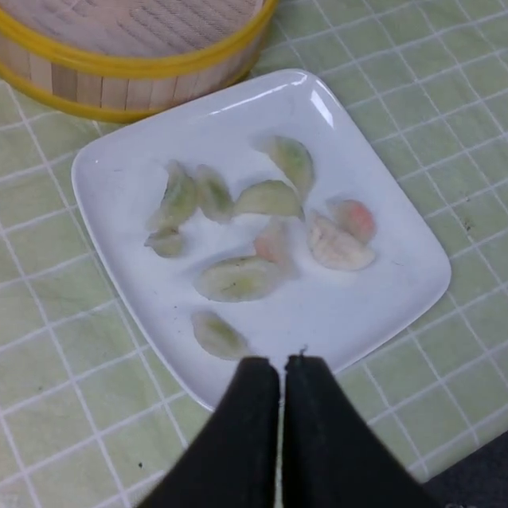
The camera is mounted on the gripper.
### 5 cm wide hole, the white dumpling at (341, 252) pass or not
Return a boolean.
true

